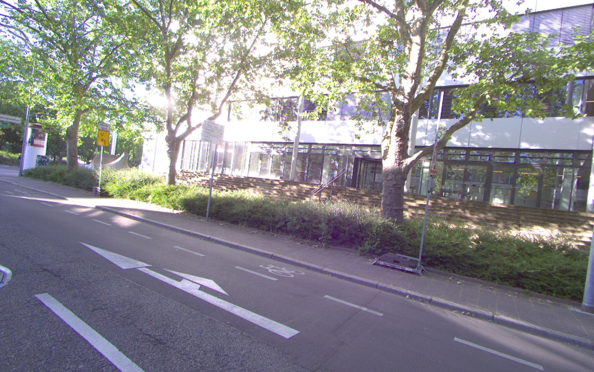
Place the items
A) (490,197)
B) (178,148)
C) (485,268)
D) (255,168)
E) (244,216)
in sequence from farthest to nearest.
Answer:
(255,168) → (490,197) → (178,148) → (244,216) → (485,268)

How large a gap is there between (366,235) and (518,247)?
3.65 meters

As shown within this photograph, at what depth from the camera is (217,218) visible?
11458mm

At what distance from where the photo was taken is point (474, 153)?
2261 centimetres

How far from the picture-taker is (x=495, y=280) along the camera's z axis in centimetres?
688

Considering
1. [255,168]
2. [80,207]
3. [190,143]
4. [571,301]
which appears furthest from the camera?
[190,143]

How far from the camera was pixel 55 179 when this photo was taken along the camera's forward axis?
18717 mm

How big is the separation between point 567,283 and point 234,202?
9822 mm

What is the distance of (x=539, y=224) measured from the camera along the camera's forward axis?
12278mm

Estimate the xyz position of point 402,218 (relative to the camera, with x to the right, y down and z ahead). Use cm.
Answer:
(294, 66, 865)

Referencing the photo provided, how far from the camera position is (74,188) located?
17.4 meters

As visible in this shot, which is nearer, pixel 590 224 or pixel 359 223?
pixel 359 223

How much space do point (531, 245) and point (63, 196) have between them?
17.7 meters

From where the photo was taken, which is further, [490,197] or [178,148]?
[490,197]

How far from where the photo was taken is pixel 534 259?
6943mm

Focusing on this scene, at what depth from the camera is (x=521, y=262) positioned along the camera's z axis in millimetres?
6938

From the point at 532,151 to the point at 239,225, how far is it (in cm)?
1675

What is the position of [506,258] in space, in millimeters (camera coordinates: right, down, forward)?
(4664, 1382, 6840)

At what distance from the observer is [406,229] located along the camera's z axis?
27.6ft

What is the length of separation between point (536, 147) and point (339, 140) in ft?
39.0

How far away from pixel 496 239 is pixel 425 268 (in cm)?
208

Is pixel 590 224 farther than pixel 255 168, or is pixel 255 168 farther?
pixel 255 168

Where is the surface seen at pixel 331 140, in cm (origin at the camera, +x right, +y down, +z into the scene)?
(252, -392, 2336)
